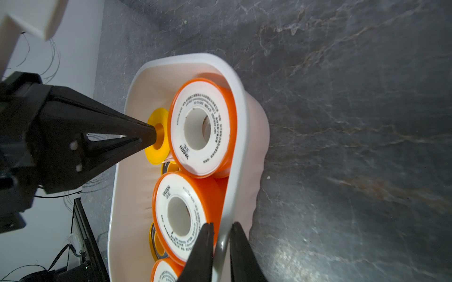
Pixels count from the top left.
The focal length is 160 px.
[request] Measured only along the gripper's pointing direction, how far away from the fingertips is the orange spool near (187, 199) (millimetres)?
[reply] 30 mm
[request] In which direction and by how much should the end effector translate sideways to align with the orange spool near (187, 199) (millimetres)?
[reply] 28 mm left
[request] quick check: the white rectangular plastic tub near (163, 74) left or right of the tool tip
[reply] left
